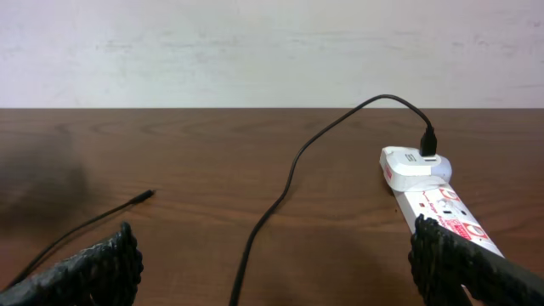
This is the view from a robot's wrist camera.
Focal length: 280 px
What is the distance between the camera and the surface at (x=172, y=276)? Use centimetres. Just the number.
27.1
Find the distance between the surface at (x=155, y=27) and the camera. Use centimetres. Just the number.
54.6
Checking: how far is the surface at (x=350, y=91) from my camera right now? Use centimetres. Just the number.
57.6
